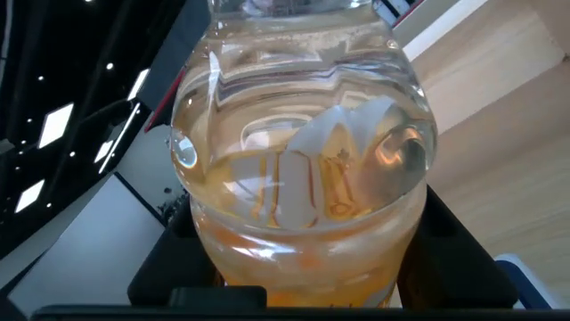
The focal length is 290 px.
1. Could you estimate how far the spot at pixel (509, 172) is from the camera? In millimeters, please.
It's 333 millimeters away.
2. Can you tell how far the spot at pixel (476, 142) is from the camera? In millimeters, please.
Approximately 411 millimeters.
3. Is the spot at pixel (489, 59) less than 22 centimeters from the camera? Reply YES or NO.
NO
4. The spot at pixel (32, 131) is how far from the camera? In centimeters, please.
It's 341.8 centimeters away.
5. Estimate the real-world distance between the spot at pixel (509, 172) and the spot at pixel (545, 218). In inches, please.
Around 3.1 inches.
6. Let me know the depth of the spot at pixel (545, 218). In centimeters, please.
26.6 centimeters, roughly.
